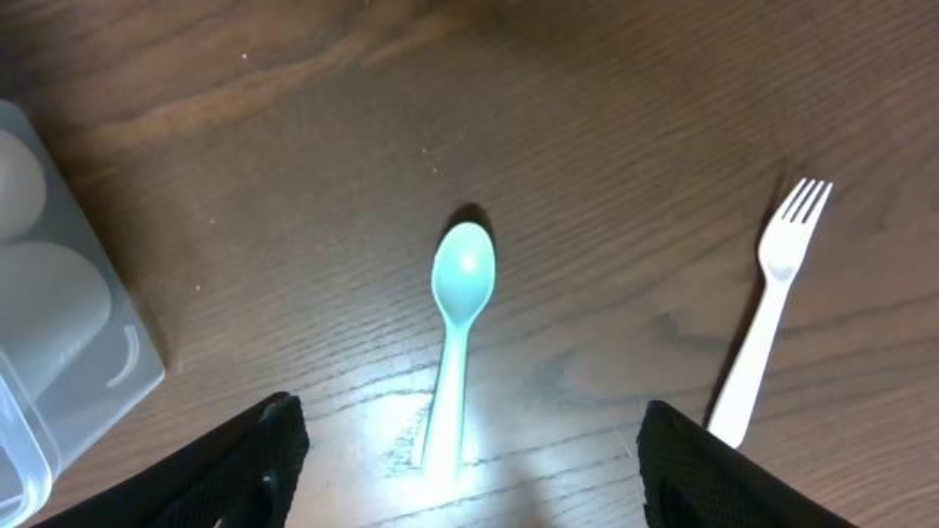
(1) Say how far the tool tip is from the fork. Roughly is fine.
Solution: 0.24 meters
(2) Say how far the tool tip is from the container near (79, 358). Roughly is fine.
Solution: 0.21 meters
